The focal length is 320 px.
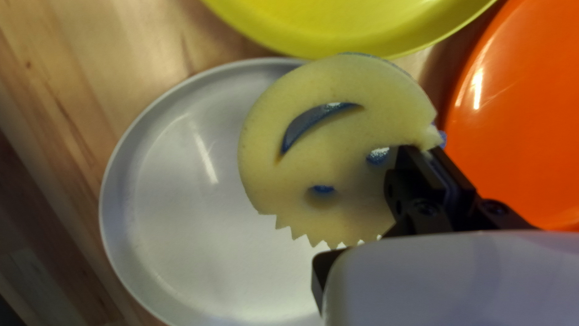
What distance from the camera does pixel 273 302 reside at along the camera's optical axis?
303 millimetres

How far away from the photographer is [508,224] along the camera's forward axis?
0.335ft

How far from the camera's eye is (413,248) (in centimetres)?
7.5

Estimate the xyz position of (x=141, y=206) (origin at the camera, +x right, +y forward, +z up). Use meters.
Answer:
(-0.116, 0.251, -0.029)

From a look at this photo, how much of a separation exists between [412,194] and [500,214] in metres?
0.029

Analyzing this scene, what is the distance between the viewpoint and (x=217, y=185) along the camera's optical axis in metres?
0.250

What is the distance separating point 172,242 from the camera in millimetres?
267

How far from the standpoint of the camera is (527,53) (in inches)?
9.02

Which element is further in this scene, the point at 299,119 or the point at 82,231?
the point at 82,231

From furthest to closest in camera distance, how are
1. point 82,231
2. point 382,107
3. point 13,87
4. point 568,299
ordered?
1. point 82,231
2. point 13,87
3. point 382,107
4. point 568,299

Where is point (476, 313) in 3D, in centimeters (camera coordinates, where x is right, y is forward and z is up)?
(3.6, 6.1, -2.7)

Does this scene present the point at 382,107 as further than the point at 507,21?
No

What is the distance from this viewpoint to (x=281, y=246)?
0.913 ft

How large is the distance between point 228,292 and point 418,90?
24.2 cm

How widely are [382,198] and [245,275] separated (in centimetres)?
17.4

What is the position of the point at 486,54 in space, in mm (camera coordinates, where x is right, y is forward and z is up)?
(139, 226, 82)

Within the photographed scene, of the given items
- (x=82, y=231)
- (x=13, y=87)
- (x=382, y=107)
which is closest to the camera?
(x=382, y=107)

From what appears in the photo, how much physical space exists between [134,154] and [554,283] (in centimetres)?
23.3

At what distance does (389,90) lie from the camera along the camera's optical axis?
0.134 m

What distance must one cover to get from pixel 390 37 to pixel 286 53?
7.3 cm

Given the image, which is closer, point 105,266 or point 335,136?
point 335,136

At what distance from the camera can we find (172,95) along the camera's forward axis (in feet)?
0.672
